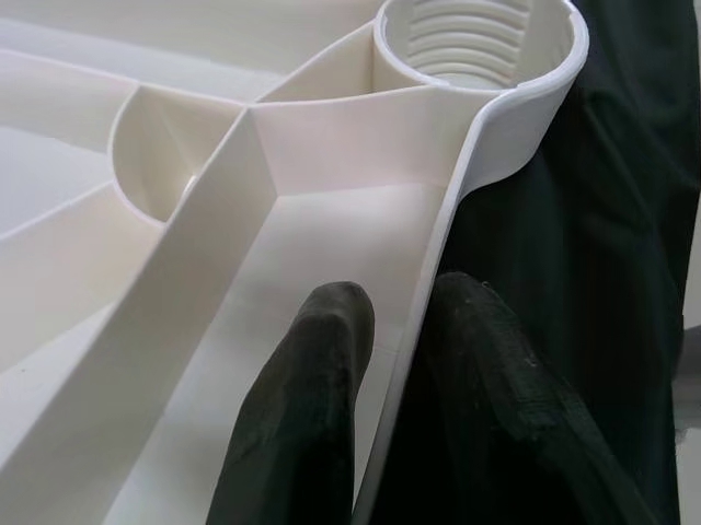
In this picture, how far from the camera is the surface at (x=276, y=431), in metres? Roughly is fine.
0.06 metres.
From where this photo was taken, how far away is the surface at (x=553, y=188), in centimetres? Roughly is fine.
15 centimetres.
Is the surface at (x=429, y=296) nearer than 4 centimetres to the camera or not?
No.
